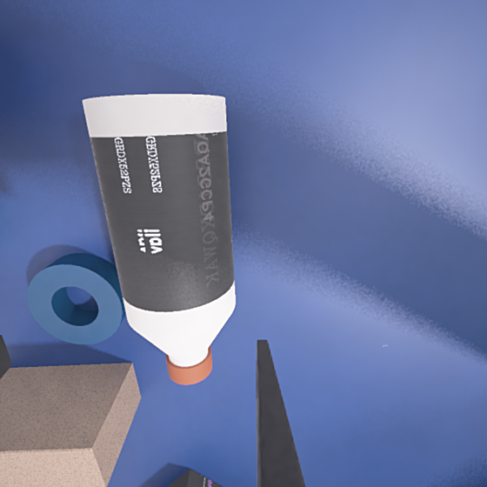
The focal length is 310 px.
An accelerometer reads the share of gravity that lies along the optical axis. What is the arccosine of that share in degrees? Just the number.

22

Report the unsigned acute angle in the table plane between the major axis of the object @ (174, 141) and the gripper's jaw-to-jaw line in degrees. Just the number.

88

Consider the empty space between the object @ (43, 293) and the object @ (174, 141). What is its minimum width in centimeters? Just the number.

1.6

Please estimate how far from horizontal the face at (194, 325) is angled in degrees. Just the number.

24

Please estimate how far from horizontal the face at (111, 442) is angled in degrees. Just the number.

90

